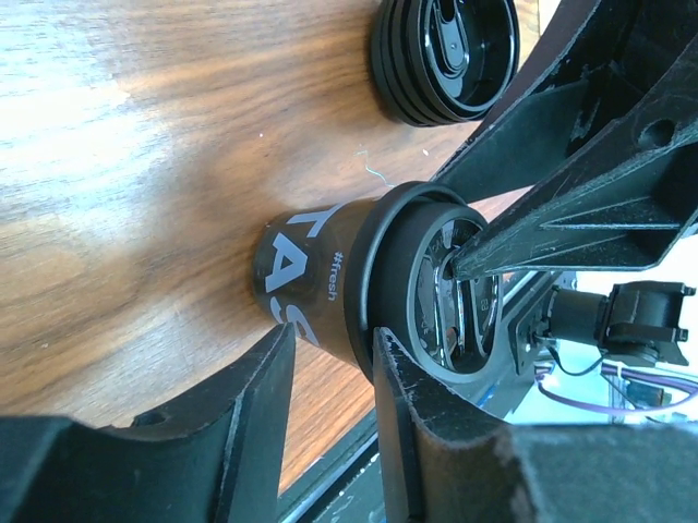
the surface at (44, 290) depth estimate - 157 millimeters
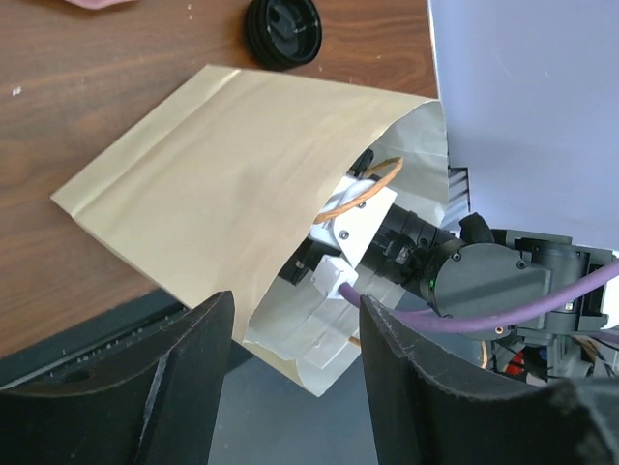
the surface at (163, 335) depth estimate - 95 millimeters
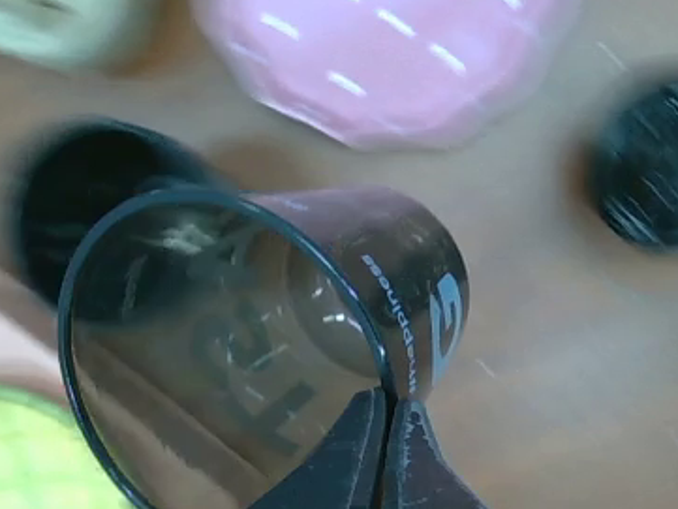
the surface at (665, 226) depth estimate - 344 millimeters
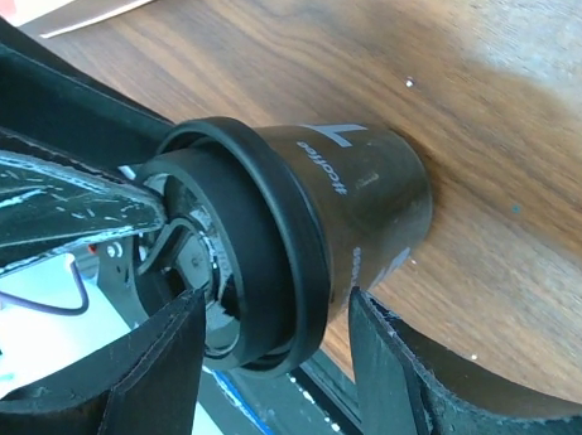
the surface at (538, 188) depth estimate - 183 millimeters
